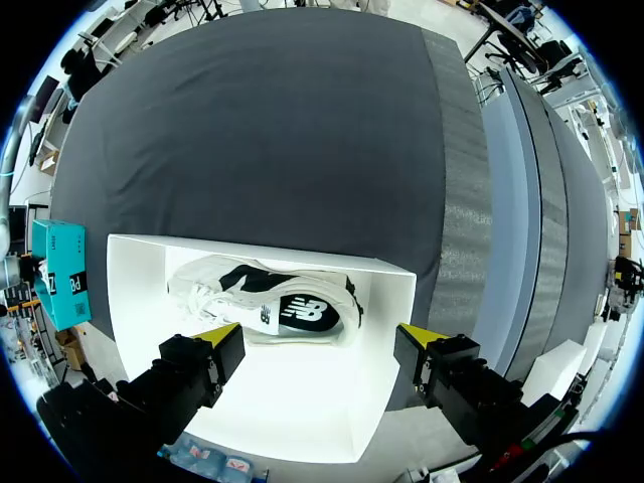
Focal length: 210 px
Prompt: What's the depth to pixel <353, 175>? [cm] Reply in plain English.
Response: Measured from the camera, pixel <353, 175> is 31.5 centimeters away.

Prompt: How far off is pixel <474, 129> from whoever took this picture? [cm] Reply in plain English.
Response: Along the camera's viewing axis, pixel <474, 129> is 31.3 centimeters out.

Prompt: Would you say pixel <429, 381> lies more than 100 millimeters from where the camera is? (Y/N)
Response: N

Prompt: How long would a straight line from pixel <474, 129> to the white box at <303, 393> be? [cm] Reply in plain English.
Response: A string stretched from pixel <474, 129> to the white box at <303, 393> would measure 63.4 centimeters.

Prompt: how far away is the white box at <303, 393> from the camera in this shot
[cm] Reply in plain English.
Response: The range from the camera to the white box at <303, 393> is 32.2 centimeters.

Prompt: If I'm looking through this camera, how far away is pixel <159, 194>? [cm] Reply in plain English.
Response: Measured from the camera, pixel <159, 194> is 31.4 centimeters away.

